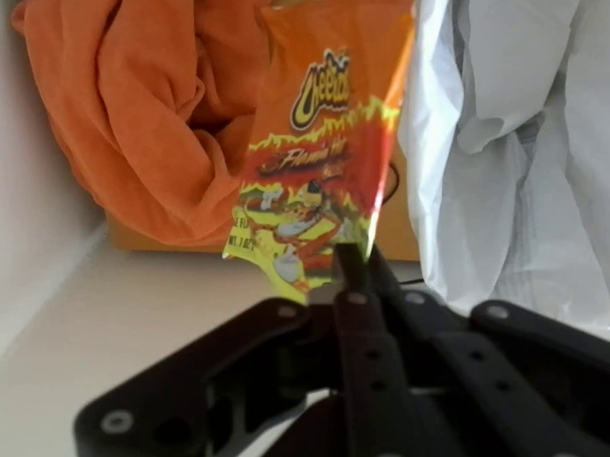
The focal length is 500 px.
how far away is point (62, 171) from the camera in this shot 66.6cm.
how far away is point (11, 295) from the camera in this shot 58.8cm.
how far away is point (368, 438) from the camera in this shot 7.5cm.
